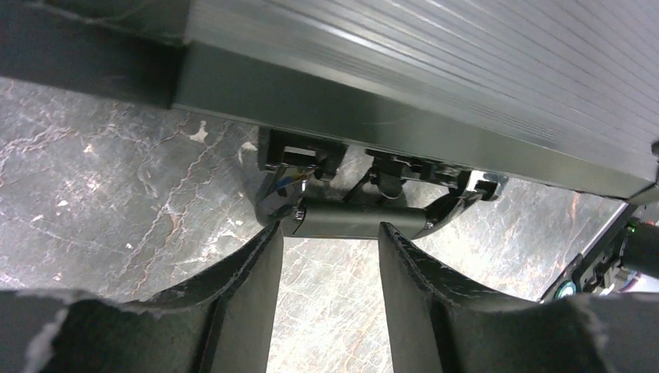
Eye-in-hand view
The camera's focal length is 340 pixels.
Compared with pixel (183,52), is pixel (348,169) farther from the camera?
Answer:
Yes
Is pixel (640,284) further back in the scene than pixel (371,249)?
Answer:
Yes
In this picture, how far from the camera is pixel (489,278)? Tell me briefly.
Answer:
The camera is 31.7 centimetres from pixel (489,278).
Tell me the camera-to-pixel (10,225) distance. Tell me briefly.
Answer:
13.8 centimetres or so.
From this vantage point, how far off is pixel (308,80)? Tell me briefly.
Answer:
The depth is 7.9 centimetres.
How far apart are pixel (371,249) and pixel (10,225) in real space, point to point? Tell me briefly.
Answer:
I get 19.1 centimetres.
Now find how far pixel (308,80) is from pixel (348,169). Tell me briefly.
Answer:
Around 13.4 centimetres.
